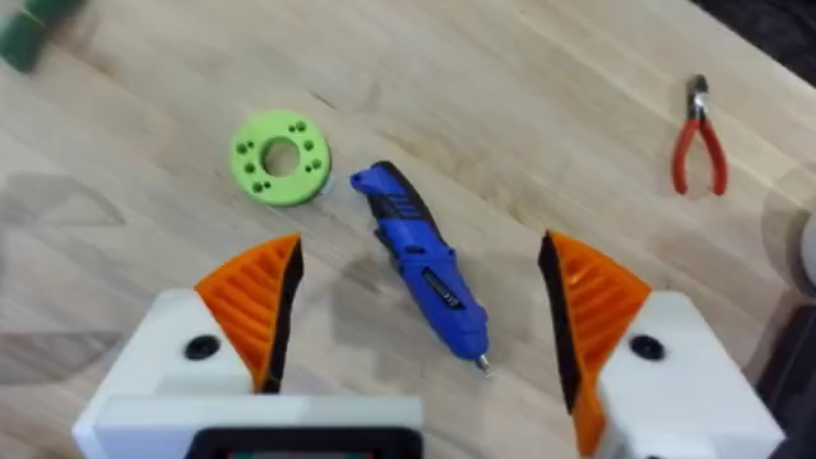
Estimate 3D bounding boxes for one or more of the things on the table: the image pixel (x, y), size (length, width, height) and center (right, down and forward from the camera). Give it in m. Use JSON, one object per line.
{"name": "blue electric screwdriver", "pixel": [407, 227], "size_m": [0.205, 0.051, 0.055], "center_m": [0.016, 0.033, 0.436]}
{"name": "green object", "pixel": [249, 145], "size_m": [0.088, 0.087, 0.021], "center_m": [-0.119, -0.065, 0.442]}

